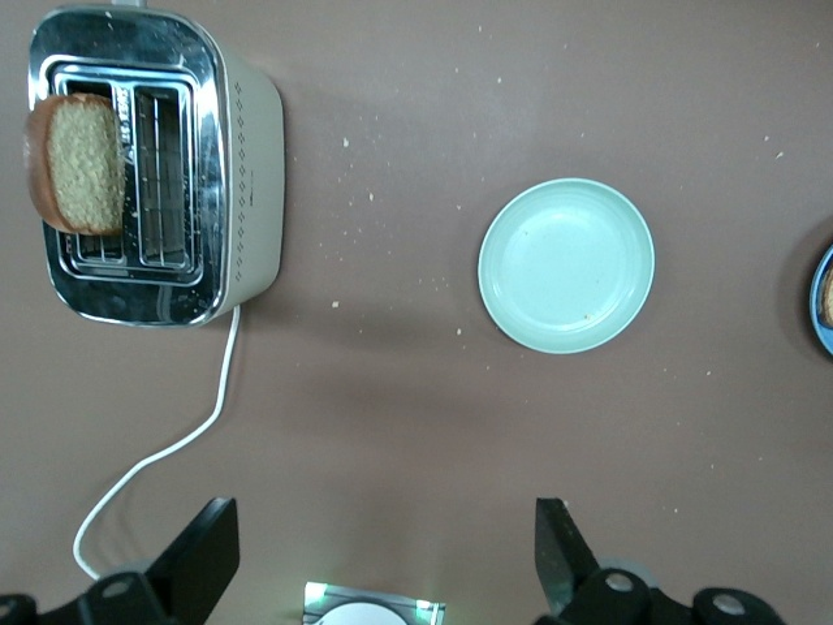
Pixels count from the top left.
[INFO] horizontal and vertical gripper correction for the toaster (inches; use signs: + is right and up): (-7, 4)
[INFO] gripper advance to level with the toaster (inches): 10
